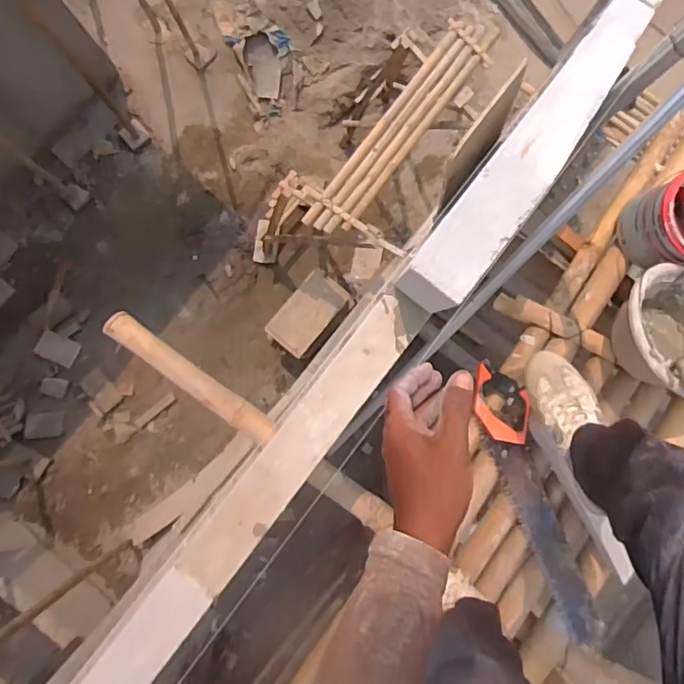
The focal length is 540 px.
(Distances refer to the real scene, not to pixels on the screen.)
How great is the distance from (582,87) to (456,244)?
1.191 feet

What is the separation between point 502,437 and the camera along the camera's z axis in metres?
1.092

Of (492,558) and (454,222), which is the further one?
(492,558)

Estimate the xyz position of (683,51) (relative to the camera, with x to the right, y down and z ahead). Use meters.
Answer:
(0.409, -0.347, 0.572)

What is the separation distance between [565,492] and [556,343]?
11.78 inches

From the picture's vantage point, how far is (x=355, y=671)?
1.266ft

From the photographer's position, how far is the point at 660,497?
52.6 cm

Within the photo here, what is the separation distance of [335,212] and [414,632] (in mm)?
2668

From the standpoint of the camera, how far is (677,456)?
539mm

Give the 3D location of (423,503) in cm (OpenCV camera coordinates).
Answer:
(6.3, 11.7, 41.9)

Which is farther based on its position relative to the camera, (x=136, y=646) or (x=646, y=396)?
(x=646, y=396)

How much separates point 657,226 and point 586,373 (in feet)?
1.105

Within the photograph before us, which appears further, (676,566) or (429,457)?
(676,566)

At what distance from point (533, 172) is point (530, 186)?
0.018m

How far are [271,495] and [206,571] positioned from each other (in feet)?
0.411

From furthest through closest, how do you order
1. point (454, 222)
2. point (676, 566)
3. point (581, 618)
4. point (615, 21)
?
point (581, 618) → point (615, 21) → point (454, 222) → point (676, 566)

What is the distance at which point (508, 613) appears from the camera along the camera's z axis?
43.85 inches

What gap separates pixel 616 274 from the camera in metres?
1.113

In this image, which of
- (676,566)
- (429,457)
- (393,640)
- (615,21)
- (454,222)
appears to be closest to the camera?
(393,640)

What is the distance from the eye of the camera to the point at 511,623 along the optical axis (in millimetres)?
1107

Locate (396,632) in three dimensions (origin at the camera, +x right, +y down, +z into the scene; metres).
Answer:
(0.039, 0.190, 0.389)

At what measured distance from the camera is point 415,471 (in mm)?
427

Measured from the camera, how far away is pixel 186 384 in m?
1.140
